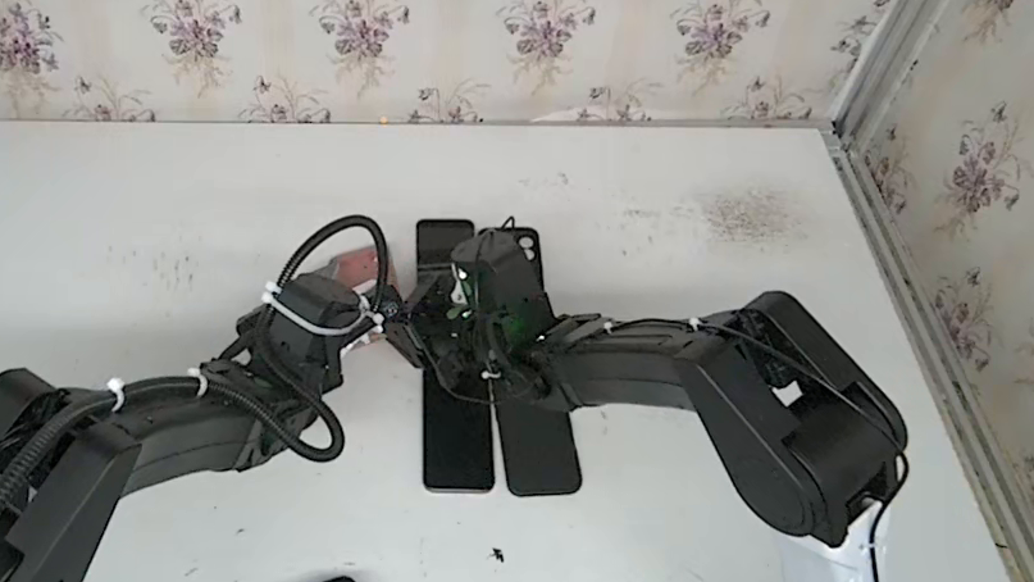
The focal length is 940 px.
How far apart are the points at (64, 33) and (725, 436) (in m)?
0.947
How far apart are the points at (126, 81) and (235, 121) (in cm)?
15.0
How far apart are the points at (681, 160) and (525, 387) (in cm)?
59.2
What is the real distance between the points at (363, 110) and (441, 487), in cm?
54.4
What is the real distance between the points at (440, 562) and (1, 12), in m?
0.837
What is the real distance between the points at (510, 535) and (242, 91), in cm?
65.7
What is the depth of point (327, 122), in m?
1.268
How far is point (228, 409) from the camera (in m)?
0.635
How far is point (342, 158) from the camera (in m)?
1.230
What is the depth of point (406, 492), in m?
0.920
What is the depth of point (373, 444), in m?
0.947
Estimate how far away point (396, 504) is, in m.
0.906
